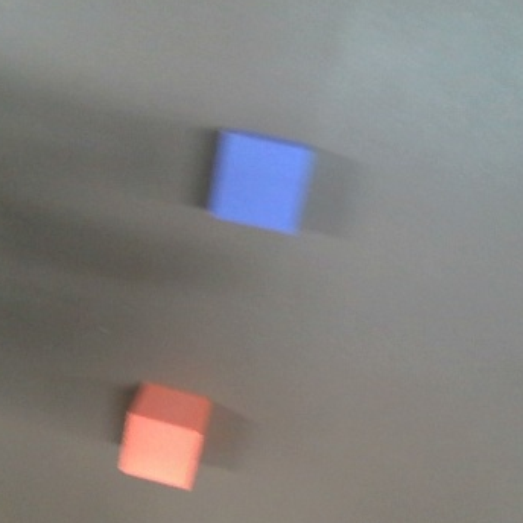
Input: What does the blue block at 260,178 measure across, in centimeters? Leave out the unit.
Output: 6
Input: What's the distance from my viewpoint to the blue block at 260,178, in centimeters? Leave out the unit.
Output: 41
